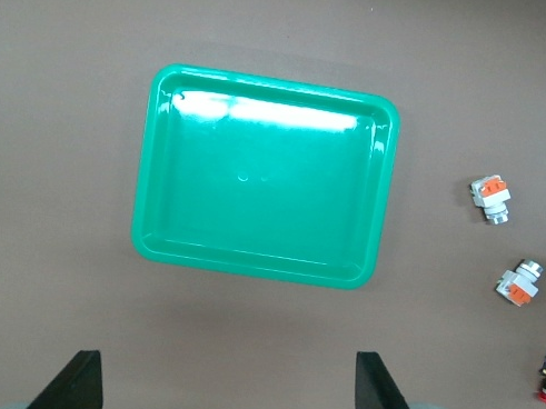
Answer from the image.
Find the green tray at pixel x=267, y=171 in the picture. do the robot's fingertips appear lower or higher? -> lower
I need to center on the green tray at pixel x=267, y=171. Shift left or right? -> right
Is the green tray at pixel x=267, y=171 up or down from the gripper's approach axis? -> up
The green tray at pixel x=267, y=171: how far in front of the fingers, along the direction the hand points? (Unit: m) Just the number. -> 0.439
